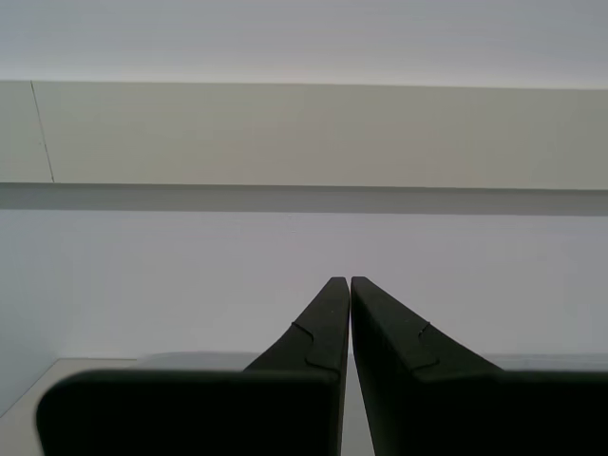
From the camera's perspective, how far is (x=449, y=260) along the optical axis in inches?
21.51

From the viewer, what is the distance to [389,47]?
1.434 feet

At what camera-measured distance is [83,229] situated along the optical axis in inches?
20.54

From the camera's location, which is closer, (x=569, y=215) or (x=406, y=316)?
(x=406, y=316)

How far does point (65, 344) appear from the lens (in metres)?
0.59

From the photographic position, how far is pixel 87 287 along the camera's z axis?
0.56m

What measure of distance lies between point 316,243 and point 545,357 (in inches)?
16.48

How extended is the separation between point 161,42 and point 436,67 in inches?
12.85

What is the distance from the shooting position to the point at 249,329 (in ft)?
1.95

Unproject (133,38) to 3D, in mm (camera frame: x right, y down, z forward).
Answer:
(-205, -225, 432)

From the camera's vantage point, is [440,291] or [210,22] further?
[440,291]

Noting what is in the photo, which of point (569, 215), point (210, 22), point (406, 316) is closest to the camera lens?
point (406, 316)

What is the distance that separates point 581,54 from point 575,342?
0.43 metres

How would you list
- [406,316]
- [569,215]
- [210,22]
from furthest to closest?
[569,215] → [210,22] → [406,316]

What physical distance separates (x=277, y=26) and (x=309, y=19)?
0.121ft

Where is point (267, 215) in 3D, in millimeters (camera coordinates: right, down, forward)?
(-59, -23, 520)

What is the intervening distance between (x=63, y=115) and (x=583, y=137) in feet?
2.03

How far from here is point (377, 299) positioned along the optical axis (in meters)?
0.09

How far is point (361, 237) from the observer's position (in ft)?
1.75

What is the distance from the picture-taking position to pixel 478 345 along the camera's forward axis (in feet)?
1.96

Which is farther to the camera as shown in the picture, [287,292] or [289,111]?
[287,292]

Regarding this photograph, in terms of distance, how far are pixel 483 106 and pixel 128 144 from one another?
1.376 feet

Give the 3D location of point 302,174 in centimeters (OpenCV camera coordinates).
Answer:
(-0.9, -7.0, 46.0)
